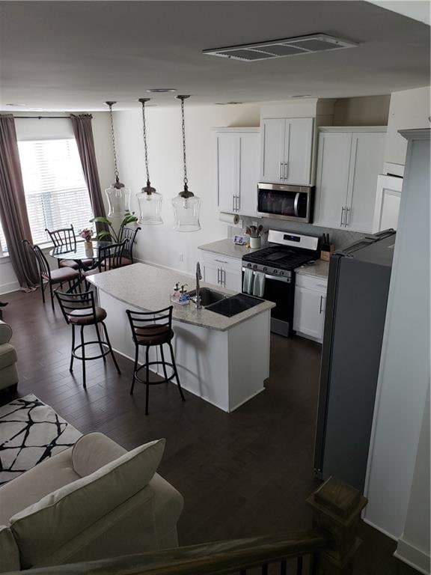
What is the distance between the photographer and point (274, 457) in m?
3.67

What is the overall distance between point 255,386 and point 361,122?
3349 millimetres

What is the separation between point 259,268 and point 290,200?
3.13 feet

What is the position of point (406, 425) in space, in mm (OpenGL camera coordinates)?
(1171, -845, -2705)

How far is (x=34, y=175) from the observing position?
7555 millimetres

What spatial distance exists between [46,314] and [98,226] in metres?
2.44

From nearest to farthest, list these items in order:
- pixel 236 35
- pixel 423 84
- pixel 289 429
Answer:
pixel 236 35
pixel 423 84
pixel 289 429

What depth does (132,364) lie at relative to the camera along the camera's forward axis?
5.16 m

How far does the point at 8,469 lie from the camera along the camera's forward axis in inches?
143

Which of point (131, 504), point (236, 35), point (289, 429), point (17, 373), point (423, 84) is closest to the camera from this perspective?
point (236, 35)

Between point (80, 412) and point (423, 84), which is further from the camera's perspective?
point (80, 412)

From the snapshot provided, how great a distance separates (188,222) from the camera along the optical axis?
4.55m

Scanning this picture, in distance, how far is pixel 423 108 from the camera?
11.7ft

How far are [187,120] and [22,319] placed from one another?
4.04 m

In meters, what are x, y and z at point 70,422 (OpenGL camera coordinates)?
(-1.37, -1.28, -4.17)

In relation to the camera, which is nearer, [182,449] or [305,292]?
[182,449]

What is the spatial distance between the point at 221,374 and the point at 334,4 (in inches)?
141

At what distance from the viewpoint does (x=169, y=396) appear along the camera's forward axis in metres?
4.53

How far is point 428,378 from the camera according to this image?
2529mm

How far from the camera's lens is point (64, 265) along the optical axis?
7.46m

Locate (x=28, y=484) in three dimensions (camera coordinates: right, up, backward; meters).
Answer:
(-1.21, -1.27, -2.86)

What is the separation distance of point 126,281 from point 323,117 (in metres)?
3.05

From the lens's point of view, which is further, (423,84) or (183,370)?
(183,370)
